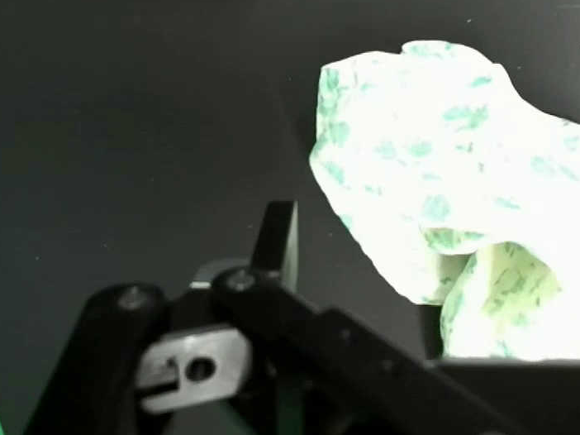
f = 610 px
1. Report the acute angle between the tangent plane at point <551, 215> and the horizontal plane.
58 degrees
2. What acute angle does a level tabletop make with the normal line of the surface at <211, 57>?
90 degrees
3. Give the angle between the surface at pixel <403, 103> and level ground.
43 degrees
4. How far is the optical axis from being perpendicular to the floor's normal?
65 degrees
